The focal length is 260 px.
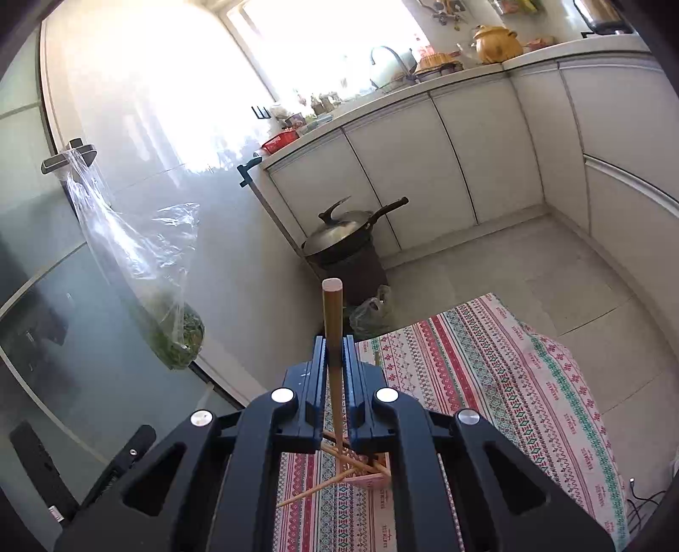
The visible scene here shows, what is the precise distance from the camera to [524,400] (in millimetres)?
307

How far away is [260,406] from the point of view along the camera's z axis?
0.243ft

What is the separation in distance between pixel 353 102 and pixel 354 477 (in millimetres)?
1727

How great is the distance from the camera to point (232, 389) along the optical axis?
48.2cm

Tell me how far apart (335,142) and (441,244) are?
0.688 m

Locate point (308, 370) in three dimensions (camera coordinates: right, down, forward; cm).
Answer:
(-1.0, 3.5, 9.8)

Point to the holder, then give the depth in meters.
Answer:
(374, 478), 0.267 meters

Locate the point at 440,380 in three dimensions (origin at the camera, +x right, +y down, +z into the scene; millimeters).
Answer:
(192, 182, 429)

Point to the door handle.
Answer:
[54,164]

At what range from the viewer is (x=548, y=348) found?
34.8cm

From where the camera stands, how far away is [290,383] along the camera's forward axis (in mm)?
91

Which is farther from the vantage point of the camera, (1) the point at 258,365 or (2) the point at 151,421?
(1) the point at 258,365

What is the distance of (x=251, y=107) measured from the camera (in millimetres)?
1180

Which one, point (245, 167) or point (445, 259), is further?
point (445, 259)

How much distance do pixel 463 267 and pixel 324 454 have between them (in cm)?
95.1

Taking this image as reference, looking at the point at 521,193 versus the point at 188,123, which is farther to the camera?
the point at 521,193

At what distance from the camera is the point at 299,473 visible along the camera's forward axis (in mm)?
399

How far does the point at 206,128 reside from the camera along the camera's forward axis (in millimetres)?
804

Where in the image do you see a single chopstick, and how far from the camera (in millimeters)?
[333,323], 107 millimeters

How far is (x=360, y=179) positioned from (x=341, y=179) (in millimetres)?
84
